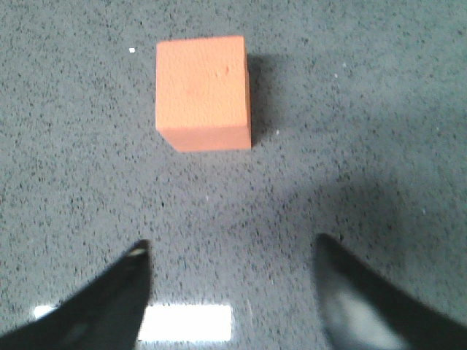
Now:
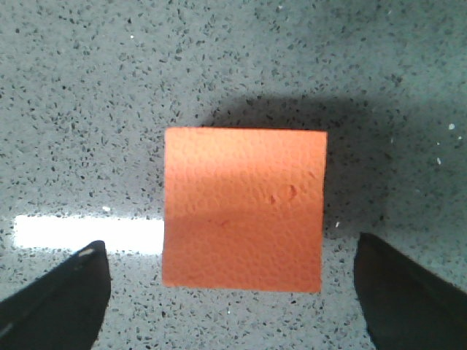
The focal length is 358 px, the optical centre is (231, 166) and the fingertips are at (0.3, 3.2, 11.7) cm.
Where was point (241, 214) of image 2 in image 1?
[200, 85]
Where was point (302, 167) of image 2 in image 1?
[231, 56]
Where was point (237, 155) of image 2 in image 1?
[196, 53]
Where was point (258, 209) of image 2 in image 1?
[209, 81]
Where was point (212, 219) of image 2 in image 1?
[184, 89]
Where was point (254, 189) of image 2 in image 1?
[206, 71]
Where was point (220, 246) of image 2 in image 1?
[188, 103]
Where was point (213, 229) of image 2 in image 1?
[184, 94]
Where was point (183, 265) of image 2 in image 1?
[167, 114]
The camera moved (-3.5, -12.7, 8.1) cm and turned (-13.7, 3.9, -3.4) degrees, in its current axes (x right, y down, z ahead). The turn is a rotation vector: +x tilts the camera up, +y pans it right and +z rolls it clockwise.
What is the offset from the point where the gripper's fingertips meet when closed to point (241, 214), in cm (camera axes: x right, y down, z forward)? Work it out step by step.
Match in image 1: (200, 85)
Lens distortion: small
Corrected for the turn = (200, 85) rotated by (13.7, -3.9, 3.4) degrees = (179, -16)
Shift in y = -16 - 214 = -230 px
Pixels from centre = -16 - 166 = -182 px
Depth = (focal length × move down - pixels from centre × move ahead) / shift = (358 × (-12.7) - (-182) × 8.1) / (-230) = (-4546.6 - (-1474.2)) / (-230) = -3072.4 / (-230) = 13.4 cm
Right of the camera = (x - centre x) × depth / focal length = (241 - 231) × 13.4 / 358 = 0.4 cm
Down from the camera = (y - centre y) × depth / focal length = (214 - 166) × 13.4 / 358 = 1.8 cm
From the fingertips = (right, down, depth) - fingertips = (0.4, 1.8, 13.4) - (0.3, 3.2, 11.7) = (0.1, -1.4, 1.7) cm
Would closing now pinch that exact spot? no
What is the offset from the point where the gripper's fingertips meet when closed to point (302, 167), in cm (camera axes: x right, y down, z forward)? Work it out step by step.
Match in image 1: (231, 56)
Lens distortion: small
Corrected for the turn = (231, 56) rotated by (13.7, -3.9, 3.4) degrees = (215, -48)
Shift in y = -48 - 167 = -215 px
Pixels from centre = -48 - 166 = -214 px
Depth = (focal length × move down - pixels from centre × move ahead) / shift = (358 × (-12.7) - (-214) × 8.1) / (-215) = (-4546.6 - (-1733.4)) / (-215) = -2813.2 / (-215) = 13.1 cm
Right of the camera = (x - centre x) × depth / focal length = (302 - 231) × 13.1 / 358 = 2.6 cm
Down from the camera = (y - centre y) × depth / focal length = (167 - 166) × 13.1 / 358 = 0.0 cm
From the fingertips = (right, down, depth) - fingertips = (2.6, 0.0, 13.1) - (0.3, 3.2, 11.7) = (2.3, -3.2, 1.4) cm
Would closing now pinch that exact spot? no
